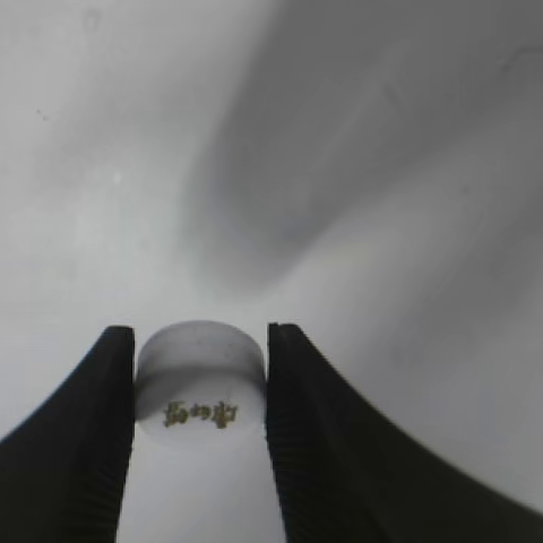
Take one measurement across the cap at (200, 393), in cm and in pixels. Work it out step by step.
Real size ≈ 2.6 cm
Endpoints: (197, 320), (202, 441)
Size in pixels = √((202 - 197)² + (441 - 320)²) = 121 px
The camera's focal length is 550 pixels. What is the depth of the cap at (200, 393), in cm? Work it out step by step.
Depth = focal length · real size / size in pixels = 550 · 2.6 / 121 = 11.8 cm
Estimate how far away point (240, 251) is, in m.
0.157
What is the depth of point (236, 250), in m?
0.157
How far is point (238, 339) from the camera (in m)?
0.114
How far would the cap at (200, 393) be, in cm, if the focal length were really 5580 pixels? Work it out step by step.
Depth = focal length · real size / size in pixels = 5580 · 2.6 / 121 = 119.9 cm
